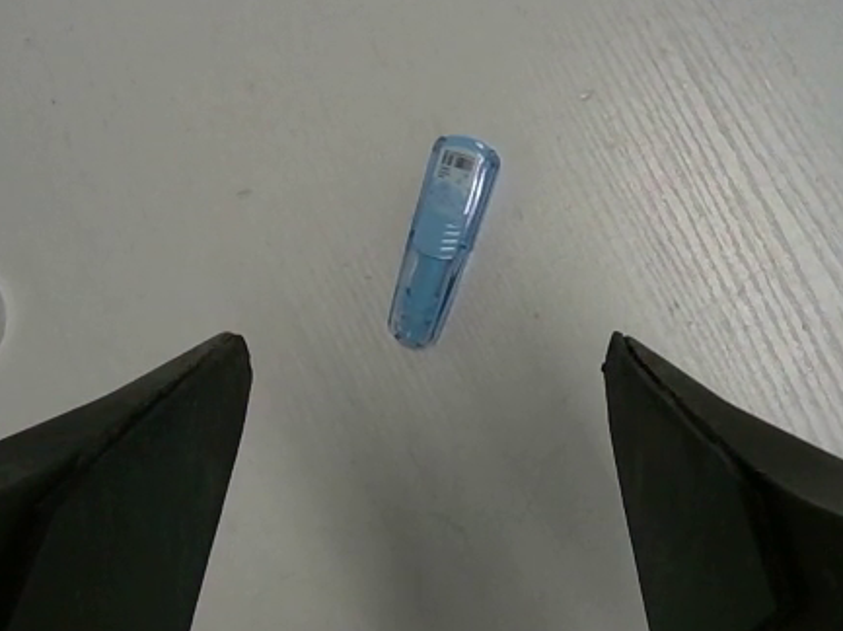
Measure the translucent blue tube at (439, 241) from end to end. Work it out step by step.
Physical span ≈ 8.6 cm
Edges: (408, 346), (471, 139)
Apparent span = √((471 − 408)² + (346 − 139)²) = 216 px
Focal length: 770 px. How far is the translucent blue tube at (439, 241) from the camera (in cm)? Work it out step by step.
Distance = focal length × physical span / apparent span = 770 × 8.6 / 216 = 30.7 cm
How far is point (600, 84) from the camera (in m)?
0.30
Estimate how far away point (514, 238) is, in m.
0.31
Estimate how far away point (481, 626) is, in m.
0.30
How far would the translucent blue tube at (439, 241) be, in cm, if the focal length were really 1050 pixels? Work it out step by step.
Distance = focal length × physical span / apparent span = 1050 × 8.6 / 216 = 41.8 cm
